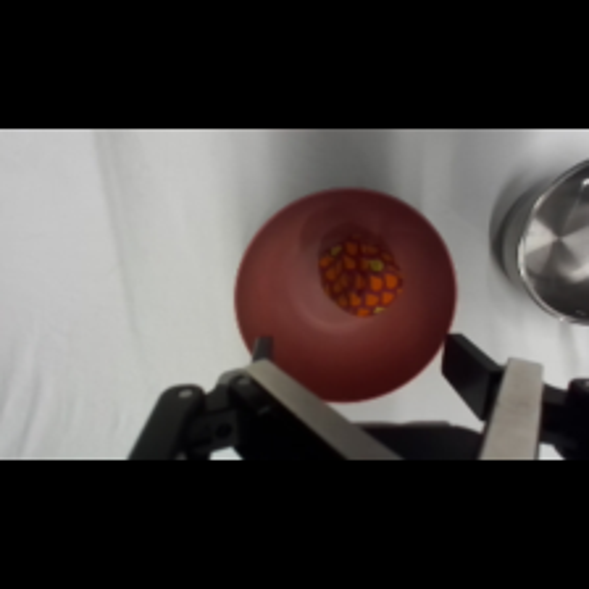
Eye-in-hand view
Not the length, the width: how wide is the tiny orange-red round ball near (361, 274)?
~6.5 cm.
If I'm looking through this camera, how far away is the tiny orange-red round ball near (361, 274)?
~29.5 cm.
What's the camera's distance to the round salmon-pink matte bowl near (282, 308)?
~30.5 cm.
